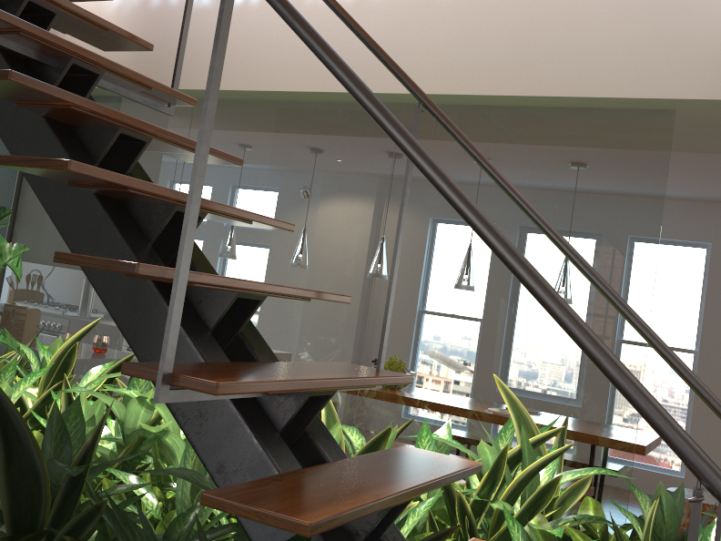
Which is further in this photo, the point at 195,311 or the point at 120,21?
the point at 120,21

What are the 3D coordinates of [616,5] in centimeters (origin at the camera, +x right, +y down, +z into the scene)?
(101, -104, 312)

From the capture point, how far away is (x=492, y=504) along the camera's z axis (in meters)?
2.41

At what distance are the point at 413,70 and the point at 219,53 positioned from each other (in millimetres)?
2290

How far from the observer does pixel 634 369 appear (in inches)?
122

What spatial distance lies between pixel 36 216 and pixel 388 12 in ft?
7.87

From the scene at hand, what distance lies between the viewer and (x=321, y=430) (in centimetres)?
172

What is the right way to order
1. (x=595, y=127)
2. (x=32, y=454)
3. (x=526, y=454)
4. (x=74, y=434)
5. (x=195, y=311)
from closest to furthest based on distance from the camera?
(x=195, y=311) → (x=32, y=454) → (x=74, y=434) → (x=526, y=454) → (x=595, y=127)

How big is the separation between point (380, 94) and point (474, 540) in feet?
7.39

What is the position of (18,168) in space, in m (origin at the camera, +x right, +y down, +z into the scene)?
(-0.65, -0.19, 1.55)

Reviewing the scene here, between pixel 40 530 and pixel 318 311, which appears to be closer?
pixel 40 530

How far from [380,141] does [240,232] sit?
0.85 meters

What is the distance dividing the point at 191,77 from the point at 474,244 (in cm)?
171

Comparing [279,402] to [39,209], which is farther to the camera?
[39,209]

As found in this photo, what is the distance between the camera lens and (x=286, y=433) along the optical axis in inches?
66.7

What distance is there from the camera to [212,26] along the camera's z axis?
13.2ft

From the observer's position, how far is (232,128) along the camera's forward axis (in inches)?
161

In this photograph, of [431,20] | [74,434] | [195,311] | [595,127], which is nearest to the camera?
[195,311]

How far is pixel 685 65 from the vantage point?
2977 millimetres

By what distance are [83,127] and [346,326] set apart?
6.42 ft

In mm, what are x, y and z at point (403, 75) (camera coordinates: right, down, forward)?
(110, -498, 2039)

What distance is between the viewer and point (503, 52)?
3314 mm

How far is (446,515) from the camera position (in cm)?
267
